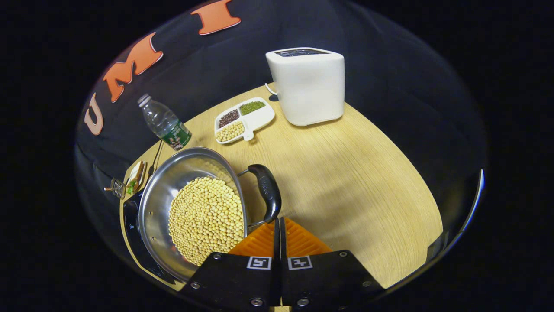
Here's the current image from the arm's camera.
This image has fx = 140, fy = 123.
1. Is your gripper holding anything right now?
No, your gripper's jaws look closed with nothing held between them.
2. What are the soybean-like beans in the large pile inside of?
A shiny metal pot
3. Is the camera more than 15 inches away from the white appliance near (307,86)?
No
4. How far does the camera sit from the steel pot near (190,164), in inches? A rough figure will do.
About 9 inches
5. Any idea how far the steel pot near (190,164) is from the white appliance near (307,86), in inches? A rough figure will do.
About 10 inches
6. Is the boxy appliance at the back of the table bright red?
No, the boxy appliance at the back of the table is white.
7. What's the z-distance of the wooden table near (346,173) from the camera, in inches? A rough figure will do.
About 7 inches
